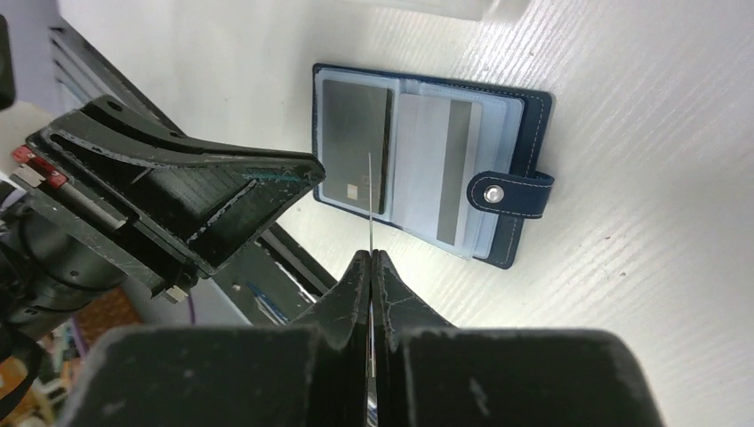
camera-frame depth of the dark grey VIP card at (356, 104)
Approximately 24.8 centimetres

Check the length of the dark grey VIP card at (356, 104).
Approximately 8.4 centimetres

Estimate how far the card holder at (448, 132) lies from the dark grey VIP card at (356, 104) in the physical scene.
Approximately 6.7 centimetres

